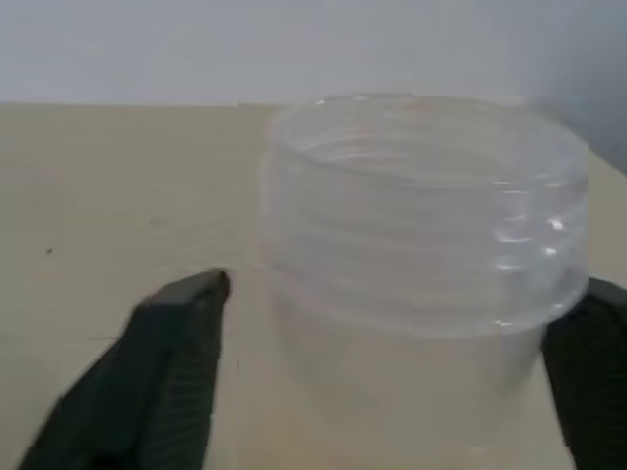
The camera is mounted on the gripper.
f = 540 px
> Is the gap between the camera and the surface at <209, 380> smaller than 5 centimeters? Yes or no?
No
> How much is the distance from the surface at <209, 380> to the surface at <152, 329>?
Around 1.5 centimeters
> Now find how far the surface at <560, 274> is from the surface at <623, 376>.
Around 1.9 centimeters
